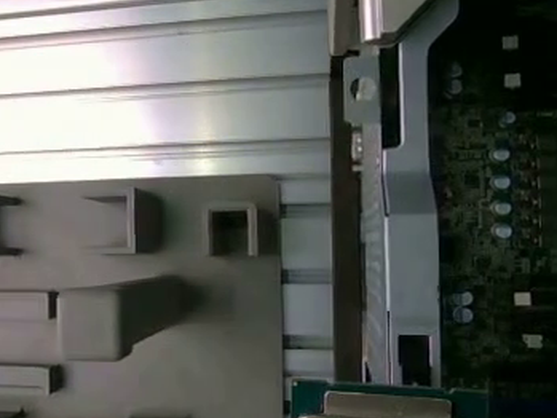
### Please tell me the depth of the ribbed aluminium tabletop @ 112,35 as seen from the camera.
Roughly 40.7 cm

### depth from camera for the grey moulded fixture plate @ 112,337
Roughly 24.8 cm

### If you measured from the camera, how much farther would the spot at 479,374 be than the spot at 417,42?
Roughly 12.3 cm

